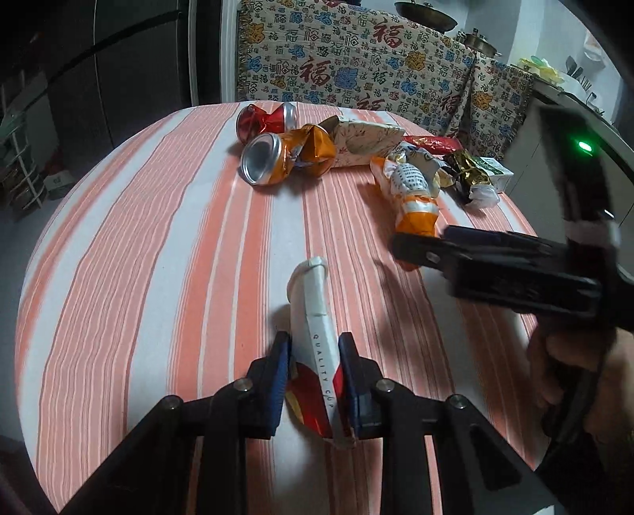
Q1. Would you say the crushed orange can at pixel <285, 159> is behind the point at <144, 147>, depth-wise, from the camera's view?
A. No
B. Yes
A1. A

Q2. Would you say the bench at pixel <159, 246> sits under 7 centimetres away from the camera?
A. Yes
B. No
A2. B

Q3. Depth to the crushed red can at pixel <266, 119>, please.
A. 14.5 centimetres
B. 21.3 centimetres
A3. B

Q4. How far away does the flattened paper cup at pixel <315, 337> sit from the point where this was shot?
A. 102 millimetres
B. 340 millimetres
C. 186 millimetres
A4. A

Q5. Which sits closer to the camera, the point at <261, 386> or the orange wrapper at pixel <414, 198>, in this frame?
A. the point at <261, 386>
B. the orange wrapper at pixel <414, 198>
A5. A

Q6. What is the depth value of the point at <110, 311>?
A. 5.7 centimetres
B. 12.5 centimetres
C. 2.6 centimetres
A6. B

